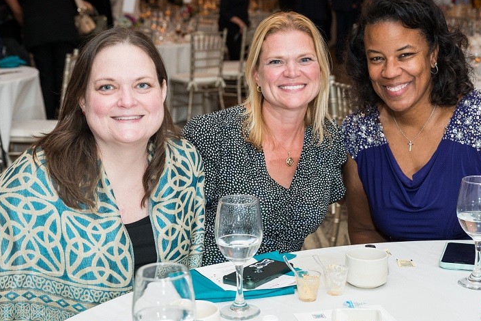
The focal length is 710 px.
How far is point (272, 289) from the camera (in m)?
1.561
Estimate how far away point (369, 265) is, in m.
1.591
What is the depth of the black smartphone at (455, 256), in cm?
174.8
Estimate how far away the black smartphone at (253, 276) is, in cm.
163.6
